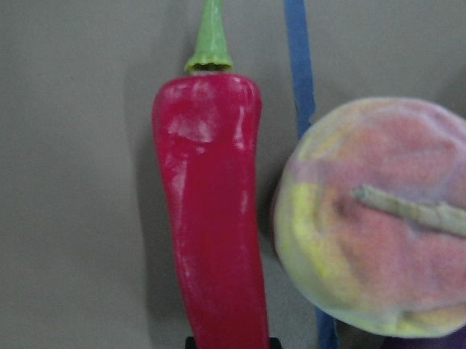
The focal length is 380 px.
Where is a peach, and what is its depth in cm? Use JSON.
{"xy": [386, 273], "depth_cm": 11.0}
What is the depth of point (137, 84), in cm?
16.4
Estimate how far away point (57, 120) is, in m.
0.161
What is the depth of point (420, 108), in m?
0.120
